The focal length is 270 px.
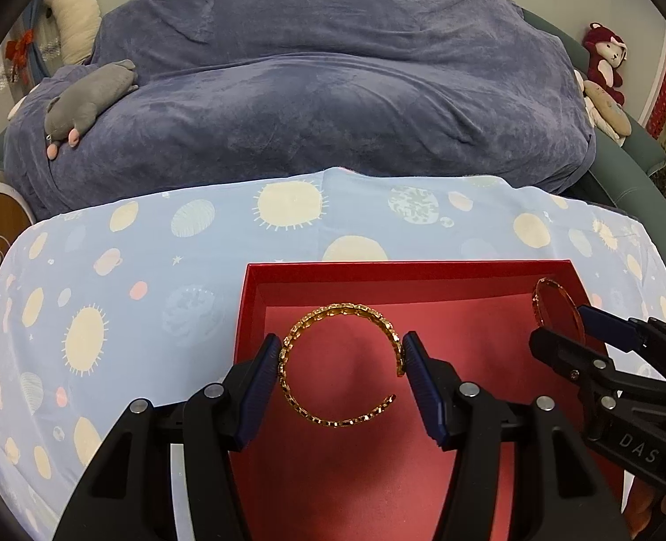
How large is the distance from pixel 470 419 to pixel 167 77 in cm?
120.7

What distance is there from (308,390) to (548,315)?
0.205 m

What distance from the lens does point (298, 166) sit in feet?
2.096

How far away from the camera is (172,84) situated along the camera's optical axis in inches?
25.04

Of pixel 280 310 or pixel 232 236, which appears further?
pixel 232 236

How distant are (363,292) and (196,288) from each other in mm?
125

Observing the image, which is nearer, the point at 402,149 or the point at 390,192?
the point at 390,192

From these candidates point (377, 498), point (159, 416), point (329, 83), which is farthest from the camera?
point (329, 83)

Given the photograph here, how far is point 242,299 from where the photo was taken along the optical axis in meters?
0.132

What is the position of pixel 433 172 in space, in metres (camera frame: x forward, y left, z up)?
(0.684, -0.279, 0.271)

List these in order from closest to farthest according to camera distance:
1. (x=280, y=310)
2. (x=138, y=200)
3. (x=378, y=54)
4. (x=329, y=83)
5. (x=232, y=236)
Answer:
(x=280, y=310) → (x=232, y=236) → (x=138, y=200) → (x=329, y=83) → (x=378, y=54)

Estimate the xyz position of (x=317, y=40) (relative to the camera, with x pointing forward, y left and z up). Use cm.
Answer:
(68.1, 6.1, 78.2)

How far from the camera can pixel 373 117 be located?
0.570 m

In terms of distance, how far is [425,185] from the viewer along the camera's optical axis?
0.268 metres

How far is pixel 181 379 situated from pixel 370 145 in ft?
2.072

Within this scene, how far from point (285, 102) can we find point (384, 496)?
2.251 feet

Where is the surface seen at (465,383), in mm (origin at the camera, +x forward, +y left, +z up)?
(74, -42, -36)

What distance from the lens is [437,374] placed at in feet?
0.272

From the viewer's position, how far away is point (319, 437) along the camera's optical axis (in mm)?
136

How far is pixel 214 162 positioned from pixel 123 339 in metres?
0.554

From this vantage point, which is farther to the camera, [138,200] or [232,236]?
[138,200]

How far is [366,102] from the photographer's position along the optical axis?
55.3cm

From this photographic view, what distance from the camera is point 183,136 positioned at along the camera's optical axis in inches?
21.04
